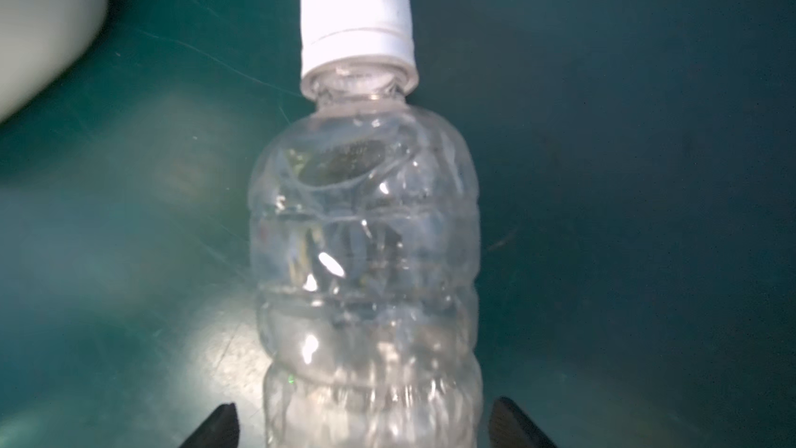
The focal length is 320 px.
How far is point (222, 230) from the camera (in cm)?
13.5
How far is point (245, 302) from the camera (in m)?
0.136
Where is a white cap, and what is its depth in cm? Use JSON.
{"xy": [355, 11], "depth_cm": 7.1}
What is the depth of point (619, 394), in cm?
10.8
